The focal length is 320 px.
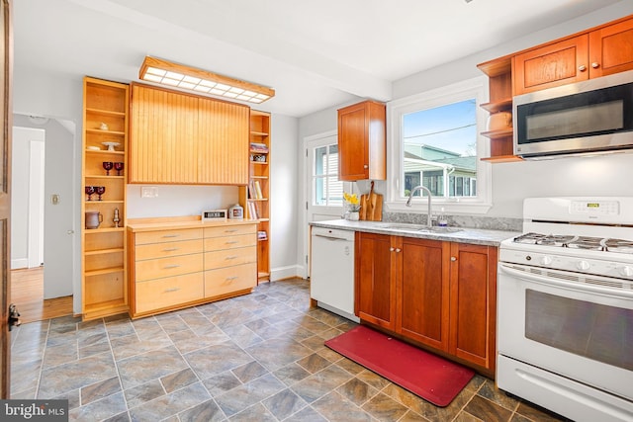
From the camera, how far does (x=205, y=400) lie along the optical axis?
196 cm

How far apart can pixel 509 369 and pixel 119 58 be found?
3893 millimetres

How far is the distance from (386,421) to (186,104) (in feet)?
11.9

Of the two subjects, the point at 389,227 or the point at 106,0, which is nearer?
the point at 106,0

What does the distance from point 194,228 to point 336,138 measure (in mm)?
2190

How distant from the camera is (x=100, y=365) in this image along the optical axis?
2.37 meters

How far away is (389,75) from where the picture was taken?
331cm

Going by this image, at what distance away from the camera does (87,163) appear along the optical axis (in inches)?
134

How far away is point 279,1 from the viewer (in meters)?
2.11

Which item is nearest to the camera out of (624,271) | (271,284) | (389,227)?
(624,271)

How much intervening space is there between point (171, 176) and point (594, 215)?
3.83 metres

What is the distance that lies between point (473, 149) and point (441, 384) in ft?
6.54

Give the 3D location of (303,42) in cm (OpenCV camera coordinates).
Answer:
(-11, -140, 263)

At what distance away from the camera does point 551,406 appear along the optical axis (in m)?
1.78

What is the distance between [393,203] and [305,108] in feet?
6.36

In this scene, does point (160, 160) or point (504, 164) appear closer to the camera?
point (504, 164)

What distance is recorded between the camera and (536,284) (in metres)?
1.82

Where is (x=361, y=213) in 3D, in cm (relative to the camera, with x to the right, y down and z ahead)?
(54, 4, 376)

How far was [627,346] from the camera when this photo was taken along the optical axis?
1.55m

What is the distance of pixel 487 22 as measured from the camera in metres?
2.32

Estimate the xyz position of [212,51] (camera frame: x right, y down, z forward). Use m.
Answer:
(-0.91, -1.38, 2.74)

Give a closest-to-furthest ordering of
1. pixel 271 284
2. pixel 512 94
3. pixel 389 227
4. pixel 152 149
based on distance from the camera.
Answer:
pixel 512 94
pixel 389 227
pixel 152 149
pixel 271 284

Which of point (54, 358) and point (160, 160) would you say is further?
point (160, 160)
